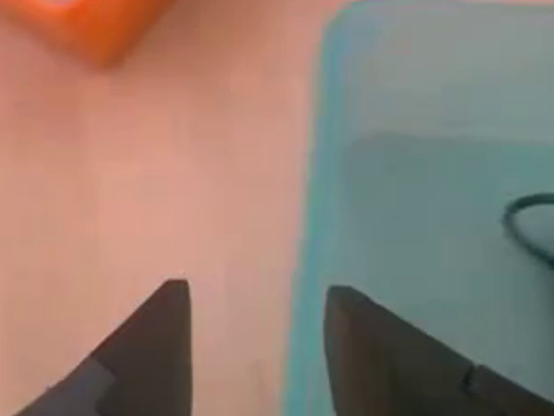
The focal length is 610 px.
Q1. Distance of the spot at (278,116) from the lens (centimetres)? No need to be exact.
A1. 25

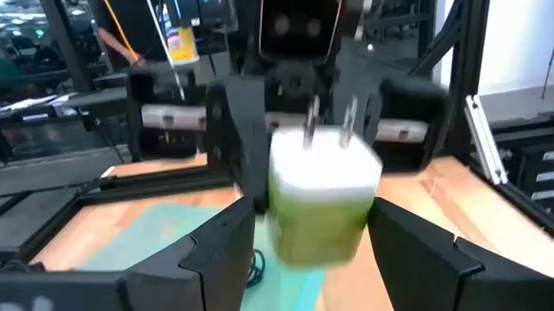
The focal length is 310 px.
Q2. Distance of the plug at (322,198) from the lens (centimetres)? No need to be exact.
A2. 9

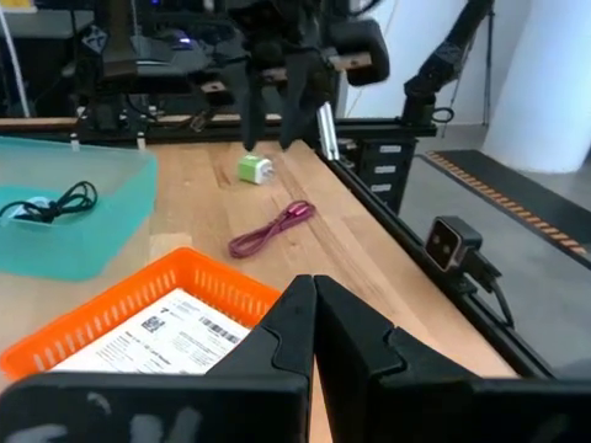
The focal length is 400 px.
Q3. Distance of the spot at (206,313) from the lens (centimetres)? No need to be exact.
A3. 30

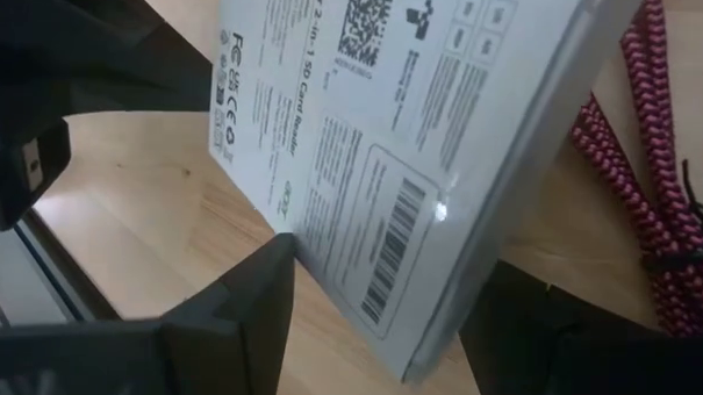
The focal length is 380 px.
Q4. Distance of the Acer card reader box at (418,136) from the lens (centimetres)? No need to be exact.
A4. 7

